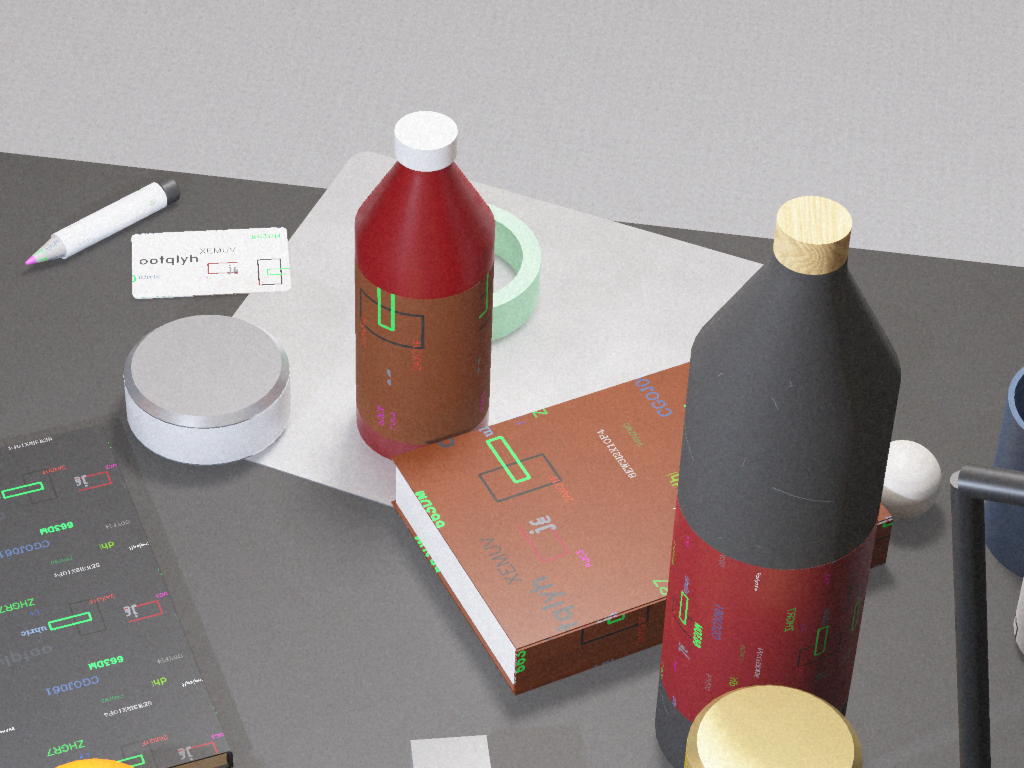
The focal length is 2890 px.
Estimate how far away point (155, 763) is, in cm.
132.0
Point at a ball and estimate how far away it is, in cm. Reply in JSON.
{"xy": [910, 480], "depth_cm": 143.9}
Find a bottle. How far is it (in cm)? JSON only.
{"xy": [778, 480], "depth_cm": 118.9}
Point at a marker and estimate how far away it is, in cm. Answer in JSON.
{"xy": [108, 220], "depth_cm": 159.9}
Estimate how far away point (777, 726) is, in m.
1.22
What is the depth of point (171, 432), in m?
1.46
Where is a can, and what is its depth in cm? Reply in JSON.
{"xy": [207, 390], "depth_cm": 146.8}
